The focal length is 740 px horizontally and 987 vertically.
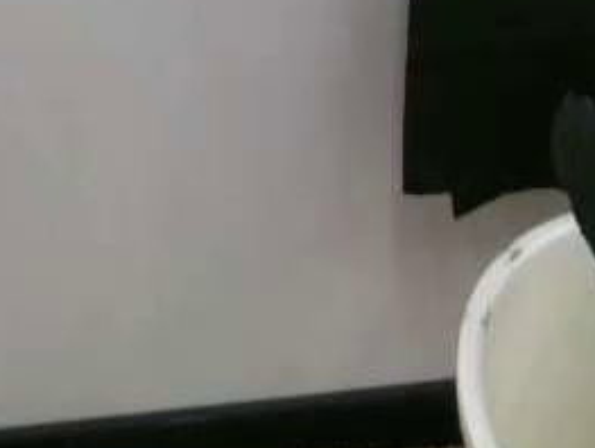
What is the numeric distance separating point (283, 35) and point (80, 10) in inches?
5.77

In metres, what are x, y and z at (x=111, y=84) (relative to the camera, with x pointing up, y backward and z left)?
(0.076, -0.522, 0.135)

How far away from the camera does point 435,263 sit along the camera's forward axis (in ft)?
2.043

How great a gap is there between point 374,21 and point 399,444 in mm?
295

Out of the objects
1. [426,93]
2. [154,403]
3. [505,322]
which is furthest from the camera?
[154,403]

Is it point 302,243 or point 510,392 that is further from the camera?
point 302,243

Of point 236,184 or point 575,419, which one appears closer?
point 575,419

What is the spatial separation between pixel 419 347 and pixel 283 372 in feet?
0.382

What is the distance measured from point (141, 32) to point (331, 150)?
160 mm

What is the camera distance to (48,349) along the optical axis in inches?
23.73

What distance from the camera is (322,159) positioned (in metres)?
0.571

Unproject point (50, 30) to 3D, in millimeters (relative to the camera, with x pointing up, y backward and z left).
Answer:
(103, -500, 175)

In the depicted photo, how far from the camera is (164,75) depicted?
0.526 m

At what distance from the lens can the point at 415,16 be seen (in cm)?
48.9

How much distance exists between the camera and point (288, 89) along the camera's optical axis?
1.787ft

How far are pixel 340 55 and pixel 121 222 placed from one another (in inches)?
7.67

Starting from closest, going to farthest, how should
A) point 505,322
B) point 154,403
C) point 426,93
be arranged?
point 505,322, point 426,93, point 154,403

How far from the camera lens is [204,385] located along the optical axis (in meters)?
0.639

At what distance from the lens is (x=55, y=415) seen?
63.0cm

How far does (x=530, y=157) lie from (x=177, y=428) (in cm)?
33.2

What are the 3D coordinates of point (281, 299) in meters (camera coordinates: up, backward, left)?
(-0.046, -0.616, 0.013)

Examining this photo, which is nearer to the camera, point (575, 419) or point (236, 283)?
point (575, 419)

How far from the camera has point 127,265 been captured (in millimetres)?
583
